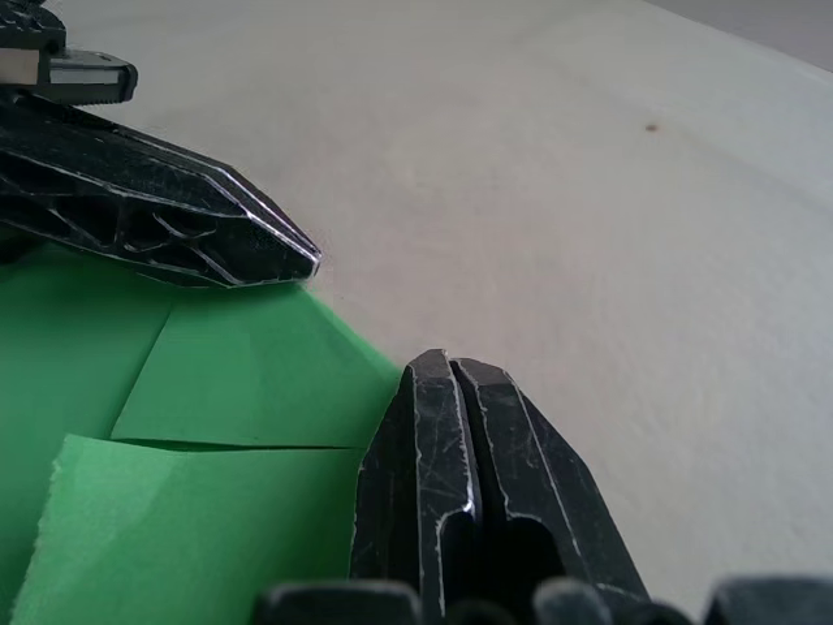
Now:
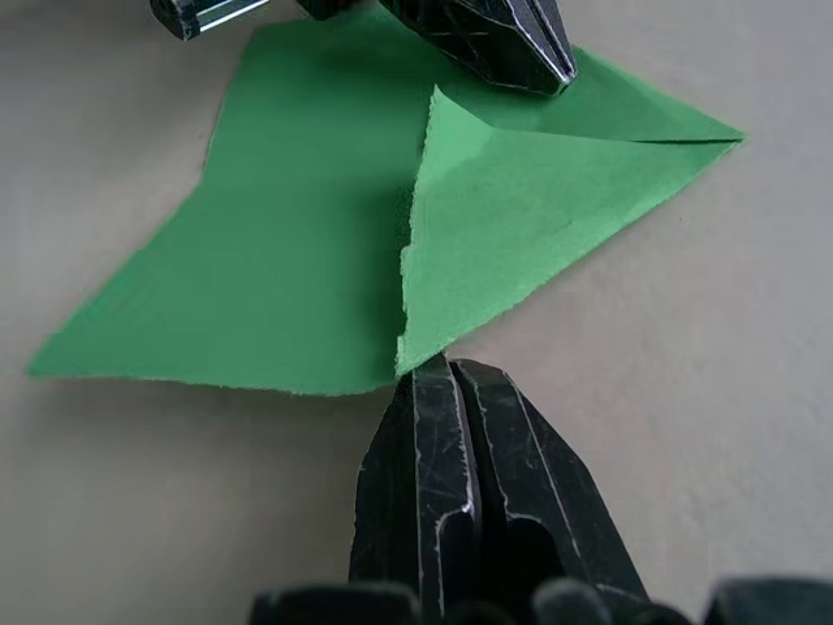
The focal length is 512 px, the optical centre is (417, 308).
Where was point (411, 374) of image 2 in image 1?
on the gripper
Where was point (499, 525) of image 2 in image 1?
on the gripper
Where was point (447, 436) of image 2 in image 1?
on the gripper
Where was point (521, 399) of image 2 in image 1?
on the gripper
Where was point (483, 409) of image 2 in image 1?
on the gripper
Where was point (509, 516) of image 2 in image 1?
on the gripper
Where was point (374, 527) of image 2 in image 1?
on the gripper
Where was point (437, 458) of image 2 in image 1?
on the gripper
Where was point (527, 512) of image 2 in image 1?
on the gripper
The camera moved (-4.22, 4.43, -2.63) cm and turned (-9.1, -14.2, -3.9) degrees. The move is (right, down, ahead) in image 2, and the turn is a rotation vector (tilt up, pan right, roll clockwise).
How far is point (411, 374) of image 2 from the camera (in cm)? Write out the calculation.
Match in image 1: it moves with the camera, so can't triangulate
Depth by eye ≈ 7.7 cm
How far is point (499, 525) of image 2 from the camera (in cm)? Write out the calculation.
Match in image 1: it moves with the camera, so can't triangulate
Depth by eye ≈ 5.8 cm
